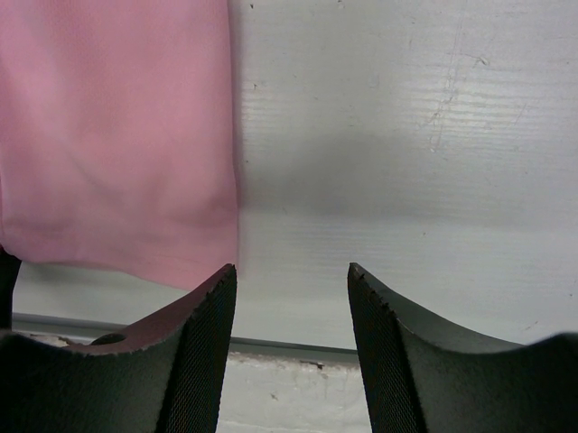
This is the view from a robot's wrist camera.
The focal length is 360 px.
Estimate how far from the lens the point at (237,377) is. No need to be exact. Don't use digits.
Two hundred fifty-eight millimetres
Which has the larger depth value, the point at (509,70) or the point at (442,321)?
The point at (509,70)
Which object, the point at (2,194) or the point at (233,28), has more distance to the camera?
The point at (2,194)
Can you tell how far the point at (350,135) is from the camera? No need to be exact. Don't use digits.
One hundred fifty-eight millimetres
